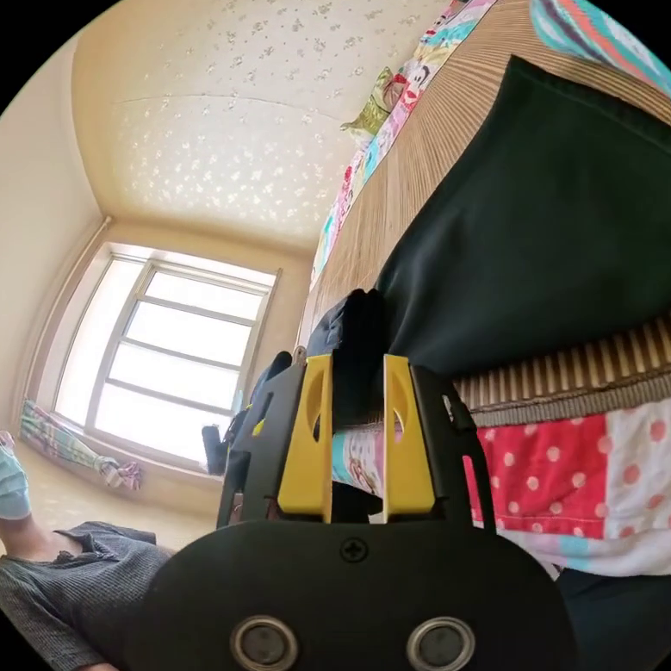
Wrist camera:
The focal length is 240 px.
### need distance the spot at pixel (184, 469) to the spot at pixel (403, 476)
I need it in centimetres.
189.1 centimetres

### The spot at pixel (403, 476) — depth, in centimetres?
6.0 centimetres

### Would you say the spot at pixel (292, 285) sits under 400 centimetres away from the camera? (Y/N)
Y

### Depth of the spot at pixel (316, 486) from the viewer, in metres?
0.060 metres

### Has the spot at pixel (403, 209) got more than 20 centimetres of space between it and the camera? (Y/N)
Y

